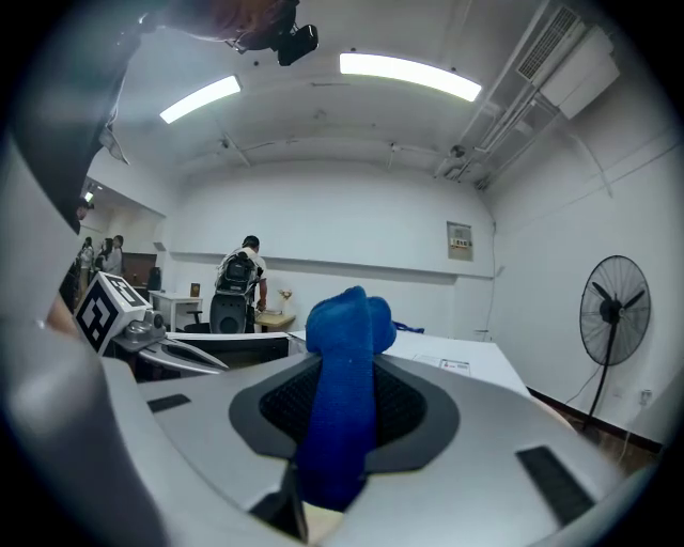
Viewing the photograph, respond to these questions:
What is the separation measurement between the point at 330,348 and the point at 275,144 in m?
2.827

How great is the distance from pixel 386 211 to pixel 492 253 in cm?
181.0

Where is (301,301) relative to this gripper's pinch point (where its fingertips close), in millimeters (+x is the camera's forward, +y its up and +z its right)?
(1993, -293, -588)

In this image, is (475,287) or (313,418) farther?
(475,287)

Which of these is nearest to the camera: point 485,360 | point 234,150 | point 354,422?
point 354,422

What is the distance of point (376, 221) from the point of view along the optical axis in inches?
81.99

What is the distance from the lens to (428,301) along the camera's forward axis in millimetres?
2056

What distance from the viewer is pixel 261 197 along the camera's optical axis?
2.137m

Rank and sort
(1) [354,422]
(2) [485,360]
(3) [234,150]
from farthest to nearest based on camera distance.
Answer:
(3) [234,150] → (2) [485,360] → (1) [354,422]

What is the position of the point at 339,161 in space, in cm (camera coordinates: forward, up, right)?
(217.5, 175.2, -11.0)

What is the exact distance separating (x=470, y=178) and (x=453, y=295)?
6.500 ft

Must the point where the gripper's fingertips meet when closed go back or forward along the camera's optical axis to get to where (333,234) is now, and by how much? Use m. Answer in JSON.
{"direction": "forward", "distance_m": 1.967}

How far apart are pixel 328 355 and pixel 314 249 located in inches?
80.48

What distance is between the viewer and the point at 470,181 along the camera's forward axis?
210.8 cm

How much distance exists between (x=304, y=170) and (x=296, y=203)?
0.590 m

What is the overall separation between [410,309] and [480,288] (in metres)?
1.158

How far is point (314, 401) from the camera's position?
90mm

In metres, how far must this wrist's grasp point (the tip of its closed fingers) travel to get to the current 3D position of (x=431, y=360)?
0.204

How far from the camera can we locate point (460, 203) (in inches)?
82.58

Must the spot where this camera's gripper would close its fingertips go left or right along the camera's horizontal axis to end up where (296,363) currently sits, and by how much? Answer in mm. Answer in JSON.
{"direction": "left", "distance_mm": 23}

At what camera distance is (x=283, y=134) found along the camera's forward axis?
173.1cm

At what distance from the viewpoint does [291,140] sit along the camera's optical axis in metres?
1.753

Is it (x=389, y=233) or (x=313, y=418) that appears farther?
(x=389, y=233)

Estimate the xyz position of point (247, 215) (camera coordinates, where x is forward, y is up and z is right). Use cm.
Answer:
(211.6, 91.0, -148.3)

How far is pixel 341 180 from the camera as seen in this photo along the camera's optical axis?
2.142 m

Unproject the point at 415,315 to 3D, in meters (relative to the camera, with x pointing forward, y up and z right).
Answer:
(2.049, -0.536, 0.925)

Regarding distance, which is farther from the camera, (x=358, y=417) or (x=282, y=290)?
(x=282, y=290)
